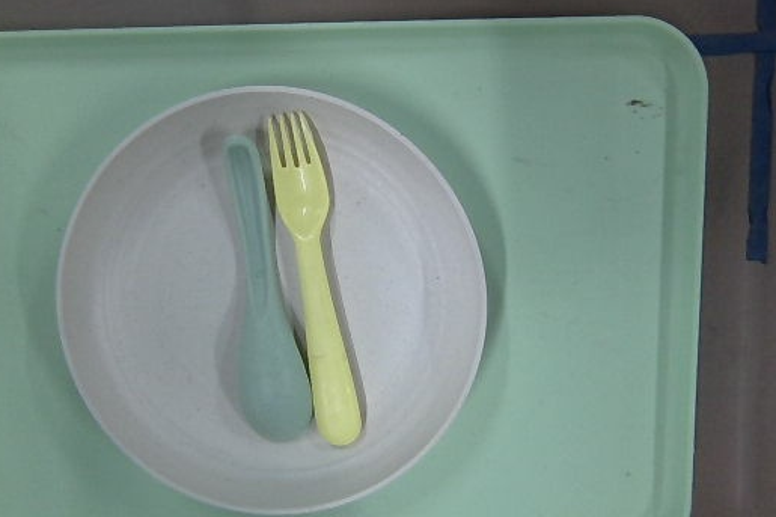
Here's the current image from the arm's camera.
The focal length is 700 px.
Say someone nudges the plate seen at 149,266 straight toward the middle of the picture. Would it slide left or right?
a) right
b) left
a) right
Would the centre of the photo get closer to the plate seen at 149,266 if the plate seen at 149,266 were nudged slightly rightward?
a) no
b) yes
b) yes
